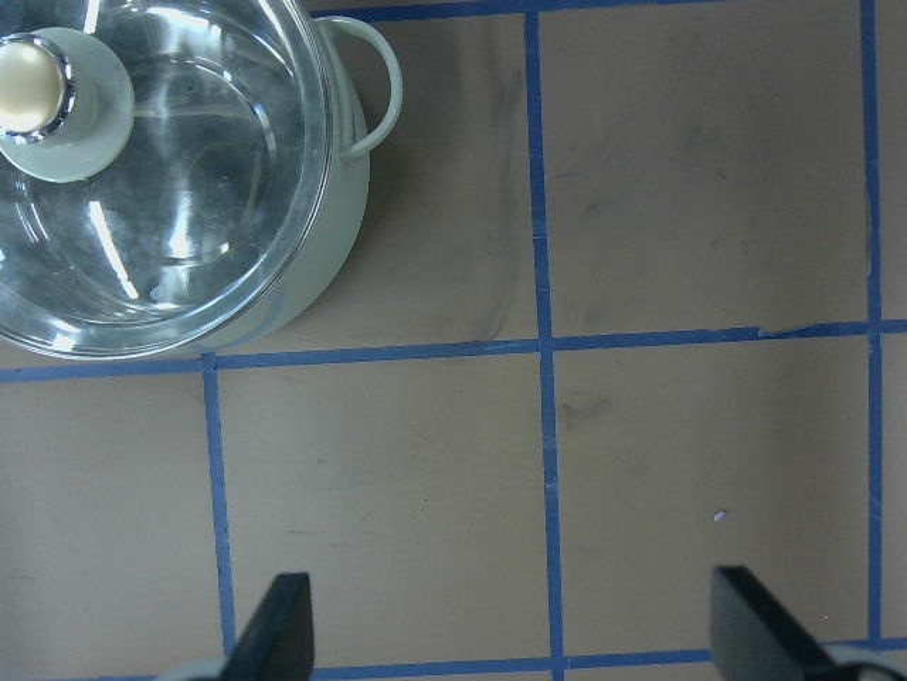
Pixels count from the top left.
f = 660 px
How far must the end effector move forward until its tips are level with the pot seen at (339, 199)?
Roughly 0.218 m.
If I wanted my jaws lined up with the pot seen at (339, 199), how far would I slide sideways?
For the pot seen at (339, 199): 0.078 m left.
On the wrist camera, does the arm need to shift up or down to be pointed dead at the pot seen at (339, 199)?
Up, as the camera sees it.
